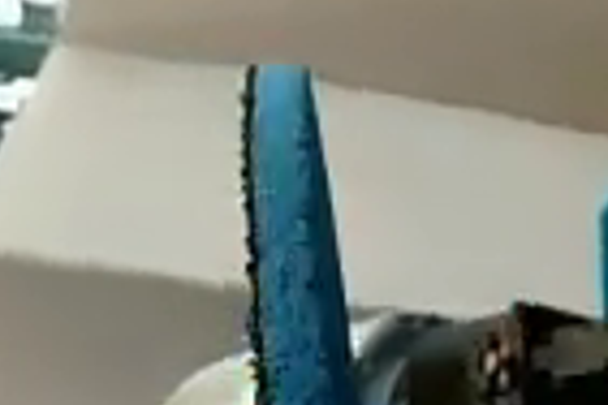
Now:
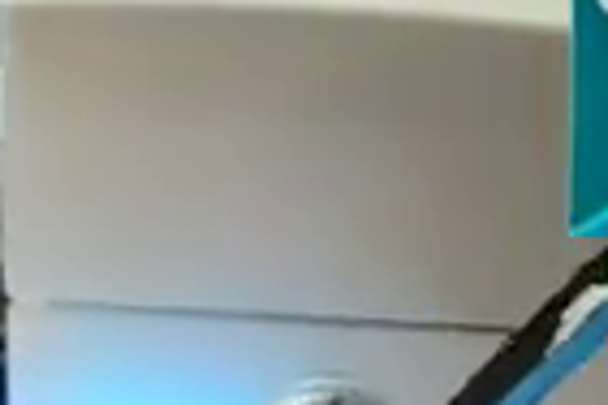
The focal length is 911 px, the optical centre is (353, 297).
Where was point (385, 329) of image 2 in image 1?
out of view
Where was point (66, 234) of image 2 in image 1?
out of view
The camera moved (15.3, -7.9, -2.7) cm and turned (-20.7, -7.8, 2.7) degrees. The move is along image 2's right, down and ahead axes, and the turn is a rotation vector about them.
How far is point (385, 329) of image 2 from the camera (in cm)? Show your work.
Match in image 1: out of view, so can't triangulate
Depth by eye ≈ 210.2 cm
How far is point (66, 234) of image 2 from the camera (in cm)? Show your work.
Match in image 1: out of view, so can't triangulate
Depth by eye ≈ 200.5 cm
